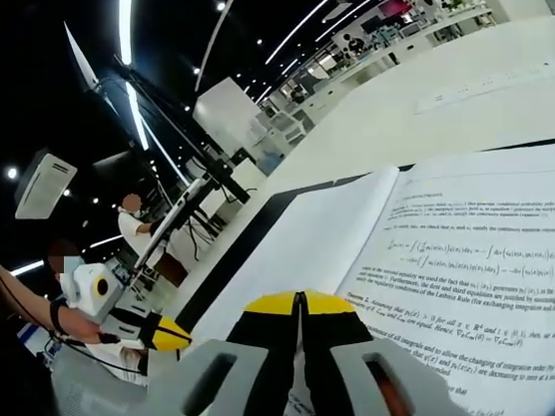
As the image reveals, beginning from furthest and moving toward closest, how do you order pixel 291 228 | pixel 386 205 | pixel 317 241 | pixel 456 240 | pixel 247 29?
1. pixel 247 29
2. pixel 291 228
3. pixel 317 241
4. pixel 386 205
5. pixel 456 240

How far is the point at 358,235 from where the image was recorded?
0.483ft

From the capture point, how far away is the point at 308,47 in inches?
169.37

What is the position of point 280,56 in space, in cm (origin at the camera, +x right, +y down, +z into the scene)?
(0.2, -387.8, 440.8)

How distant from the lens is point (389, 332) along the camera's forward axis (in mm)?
76

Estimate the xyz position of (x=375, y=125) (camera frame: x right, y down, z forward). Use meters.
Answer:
(0.163, -0.139, 0.306)

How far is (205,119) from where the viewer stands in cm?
423.9

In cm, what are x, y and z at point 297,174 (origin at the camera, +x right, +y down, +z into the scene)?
(4.0, -6.7, 41.3)

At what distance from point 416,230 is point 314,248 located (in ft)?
0.30

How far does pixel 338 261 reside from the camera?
0.473 feet

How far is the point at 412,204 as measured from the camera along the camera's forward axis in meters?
0.12

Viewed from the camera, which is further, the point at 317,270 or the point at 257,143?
the point at 257,143

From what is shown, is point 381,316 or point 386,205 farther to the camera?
point 386,205

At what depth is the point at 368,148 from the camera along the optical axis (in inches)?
10.27

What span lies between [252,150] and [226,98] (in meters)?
1.42

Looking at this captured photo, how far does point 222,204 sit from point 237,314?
172.4 centimetres

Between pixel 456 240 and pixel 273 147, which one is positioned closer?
pixel 456 240

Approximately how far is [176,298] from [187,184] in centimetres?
25.5

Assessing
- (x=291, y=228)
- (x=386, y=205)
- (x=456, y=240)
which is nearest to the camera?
(x=456, y=240)

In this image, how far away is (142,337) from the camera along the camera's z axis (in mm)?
188

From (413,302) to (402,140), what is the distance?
19.9 centimetres

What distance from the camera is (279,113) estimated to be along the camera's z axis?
3.04m

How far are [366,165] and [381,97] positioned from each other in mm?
301
